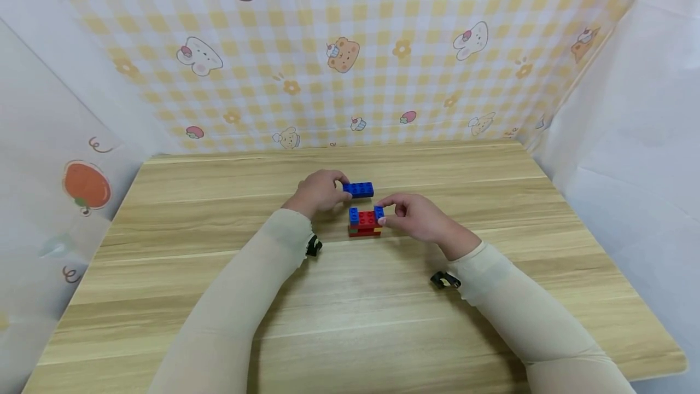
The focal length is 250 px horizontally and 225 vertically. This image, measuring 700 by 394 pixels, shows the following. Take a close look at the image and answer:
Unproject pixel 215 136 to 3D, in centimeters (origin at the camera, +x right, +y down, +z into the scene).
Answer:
(-33.3, -16.0, 61.1)

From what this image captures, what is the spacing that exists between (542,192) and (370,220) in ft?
1.434

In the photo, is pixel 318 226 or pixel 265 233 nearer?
pixel 265 233

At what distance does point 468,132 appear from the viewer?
2.285 ft

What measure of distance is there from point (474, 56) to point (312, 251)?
0.532 meters

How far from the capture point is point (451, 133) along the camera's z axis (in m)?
0.692

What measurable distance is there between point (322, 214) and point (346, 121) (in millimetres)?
263

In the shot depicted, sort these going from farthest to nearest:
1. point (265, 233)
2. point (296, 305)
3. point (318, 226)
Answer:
point (318, 226) > point (296, 305) > point (265, 233)

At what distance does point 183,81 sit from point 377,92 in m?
0.389

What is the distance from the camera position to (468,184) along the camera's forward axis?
1.986ft

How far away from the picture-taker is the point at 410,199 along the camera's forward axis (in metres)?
0.439

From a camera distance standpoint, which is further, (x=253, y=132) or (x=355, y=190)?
(x=253, y=132)

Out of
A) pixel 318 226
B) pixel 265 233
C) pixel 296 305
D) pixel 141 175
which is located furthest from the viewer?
pixel 141 175

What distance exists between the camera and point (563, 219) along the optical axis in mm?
558

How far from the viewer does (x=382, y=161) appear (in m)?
0.651

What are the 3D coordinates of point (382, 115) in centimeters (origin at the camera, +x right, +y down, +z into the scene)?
(6.9, -22.0, 62.3)

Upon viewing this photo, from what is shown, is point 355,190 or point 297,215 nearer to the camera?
point 297,215

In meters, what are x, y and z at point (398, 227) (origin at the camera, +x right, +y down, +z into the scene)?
(0.076, 0.059, 0.438)

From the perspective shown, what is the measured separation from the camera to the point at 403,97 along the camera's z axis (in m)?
0.585

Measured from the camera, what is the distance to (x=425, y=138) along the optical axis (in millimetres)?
693

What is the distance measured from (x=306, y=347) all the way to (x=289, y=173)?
397 millimetres

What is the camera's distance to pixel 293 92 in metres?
0.537

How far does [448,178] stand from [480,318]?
1.088 ft
